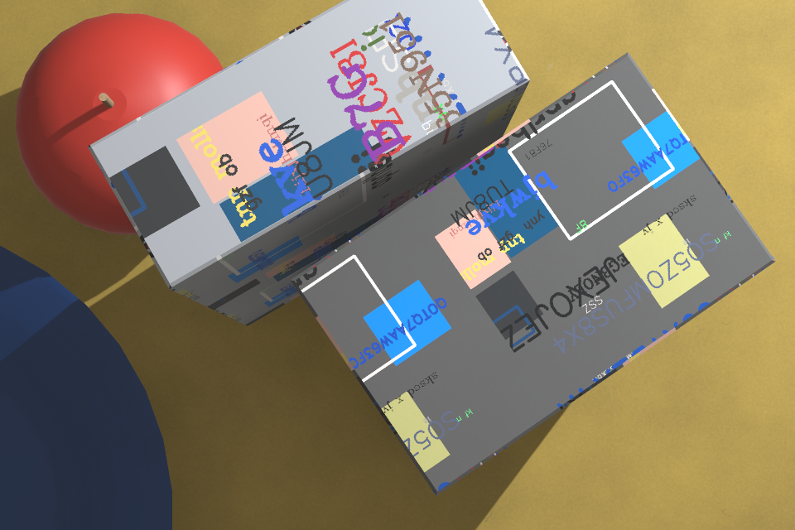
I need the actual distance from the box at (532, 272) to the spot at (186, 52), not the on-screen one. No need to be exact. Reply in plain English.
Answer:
My estimate is 6 inches.
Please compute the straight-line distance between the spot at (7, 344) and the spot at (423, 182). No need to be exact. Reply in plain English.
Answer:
Around 7 inches, point to point.
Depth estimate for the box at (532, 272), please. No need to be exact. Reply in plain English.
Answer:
Maybe 13 inches.
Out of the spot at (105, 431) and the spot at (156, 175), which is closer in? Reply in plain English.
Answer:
The spot at (156, 175) is in front.
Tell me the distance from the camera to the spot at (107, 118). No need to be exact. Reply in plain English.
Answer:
It's 17 inches away.
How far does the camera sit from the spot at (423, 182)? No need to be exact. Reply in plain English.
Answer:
It's roughly 15 inches from the lens.
